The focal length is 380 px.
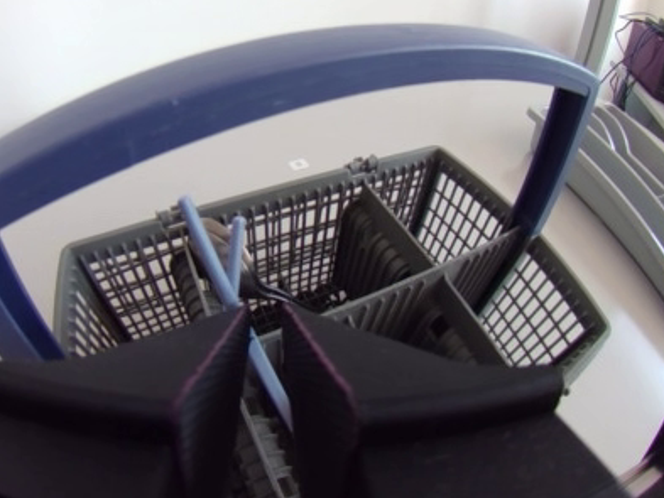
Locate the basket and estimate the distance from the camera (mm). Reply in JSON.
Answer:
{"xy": [418, 166], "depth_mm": 220}

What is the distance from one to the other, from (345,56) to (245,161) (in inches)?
13.53

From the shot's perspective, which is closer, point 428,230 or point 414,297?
point 414,297

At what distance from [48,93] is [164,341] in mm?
563

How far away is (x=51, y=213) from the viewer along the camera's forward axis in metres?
0.31

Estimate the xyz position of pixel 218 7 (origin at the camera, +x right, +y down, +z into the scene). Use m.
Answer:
(-0.155, -0.356, 0.465)

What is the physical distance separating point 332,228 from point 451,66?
0.15 m

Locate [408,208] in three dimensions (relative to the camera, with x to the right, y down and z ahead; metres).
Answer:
(0.049, -0.025, 0.243)

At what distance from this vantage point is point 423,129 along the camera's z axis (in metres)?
0.47

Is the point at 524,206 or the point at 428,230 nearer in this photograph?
the point at 524,206

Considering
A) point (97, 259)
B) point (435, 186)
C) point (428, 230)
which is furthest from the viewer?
point (428, 230)

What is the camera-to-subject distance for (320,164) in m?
0.40

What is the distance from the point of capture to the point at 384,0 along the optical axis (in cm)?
59.2

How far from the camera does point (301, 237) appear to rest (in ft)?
0.70

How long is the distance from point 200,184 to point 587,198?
0.45 m

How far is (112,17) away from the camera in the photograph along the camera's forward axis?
39.1 cm

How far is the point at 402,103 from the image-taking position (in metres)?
0.51

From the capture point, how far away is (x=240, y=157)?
39.1 cm
